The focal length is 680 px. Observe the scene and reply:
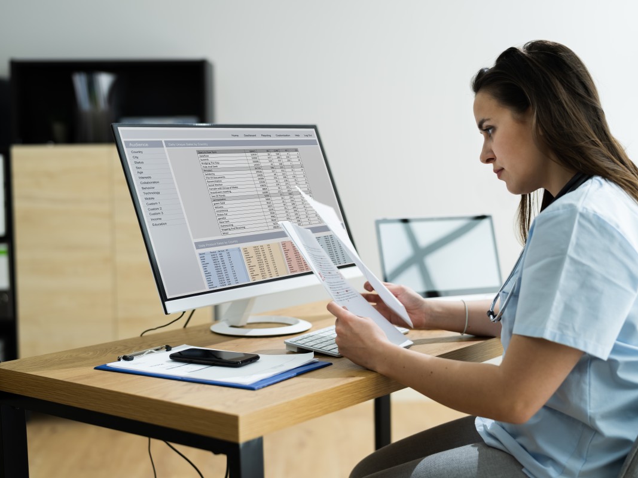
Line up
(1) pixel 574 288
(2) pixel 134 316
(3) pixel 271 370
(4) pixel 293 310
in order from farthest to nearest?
(2) pixel 134 316
(4) pixel 293 310
(3) pixel 271 370
(1) pixel 574 288

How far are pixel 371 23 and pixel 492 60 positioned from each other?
2.04 feet

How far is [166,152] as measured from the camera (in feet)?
4.56

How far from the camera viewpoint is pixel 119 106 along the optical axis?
130 inches

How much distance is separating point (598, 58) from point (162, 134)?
8.43ft

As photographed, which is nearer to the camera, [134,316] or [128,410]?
[128,410]

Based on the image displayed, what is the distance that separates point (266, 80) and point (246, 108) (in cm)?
17

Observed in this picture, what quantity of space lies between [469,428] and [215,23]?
2598mm

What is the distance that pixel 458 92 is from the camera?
3.32 m

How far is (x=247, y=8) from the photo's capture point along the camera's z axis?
3.36 m

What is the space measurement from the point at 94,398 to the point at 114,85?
2.43 metres

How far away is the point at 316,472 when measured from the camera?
2546 millimetres

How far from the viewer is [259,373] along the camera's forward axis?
3.56 feet

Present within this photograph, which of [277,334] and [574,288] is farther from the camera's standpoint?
[277,334]

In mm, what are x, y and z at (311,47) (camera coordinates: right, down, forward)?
(-38, -949, 3348)

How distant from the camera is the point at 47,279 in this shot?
121 inches

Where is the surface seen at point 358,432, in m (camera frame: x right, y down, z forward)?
(0.18, 0.86, 3.01)

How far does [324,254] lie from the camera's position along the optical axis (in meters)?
1.28

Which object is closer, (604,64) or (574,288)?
(574,288)

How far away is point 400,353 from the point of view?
1080 mm

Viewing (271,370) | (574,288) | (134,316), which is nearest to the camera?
(574,288)

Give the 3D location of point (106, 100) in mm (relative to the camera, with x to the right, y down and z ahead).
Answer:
(-986, -642, 3155)

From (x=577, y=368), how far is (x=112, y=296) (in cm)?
248
